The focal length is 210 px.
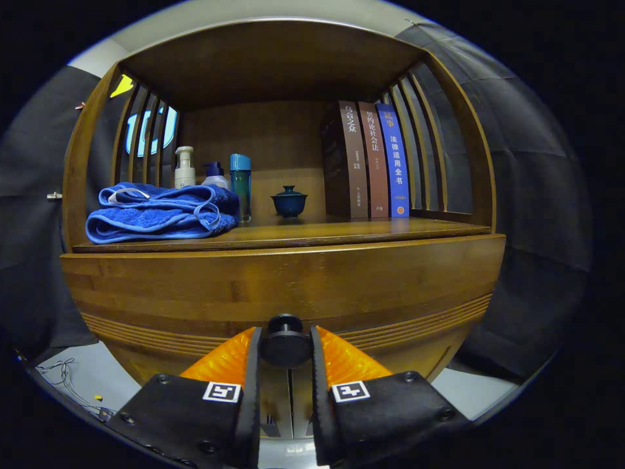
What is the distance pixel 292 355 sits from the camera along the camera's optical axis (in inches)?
4.46

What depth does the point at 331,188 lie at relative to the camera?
46.7 centimetres

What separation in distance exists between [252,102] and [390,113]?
358 millimetres

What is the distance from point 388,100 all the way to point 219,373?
0.599 m

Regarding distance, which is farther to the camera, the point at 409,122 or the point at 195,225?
the point at 409,122

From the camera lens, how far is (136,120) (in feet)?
0.780

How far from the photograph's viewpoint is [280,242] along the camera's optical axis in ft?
0.550

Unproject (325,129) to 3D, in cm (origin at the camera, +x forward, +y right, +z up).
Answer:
(43.9, 3.6, 27.9)

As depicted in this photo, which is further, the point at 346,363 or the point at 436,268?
the point at 436,268

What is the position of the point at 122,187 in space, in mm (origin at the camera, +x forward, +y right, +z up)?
(188, -243, 76)

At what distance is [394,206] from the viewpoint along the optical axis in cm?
37.1

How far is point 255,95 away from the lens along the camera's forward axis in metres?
0.419

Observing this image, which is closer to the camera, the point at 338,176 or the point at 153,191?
the point at 153,191

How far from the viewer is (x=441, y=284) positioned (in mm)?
183

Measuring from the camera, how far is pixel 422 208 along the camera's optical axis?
36.2 centimetres

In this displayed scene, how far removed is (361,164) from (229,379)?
382 mm

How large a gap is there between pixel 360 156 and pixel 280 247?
0.277m
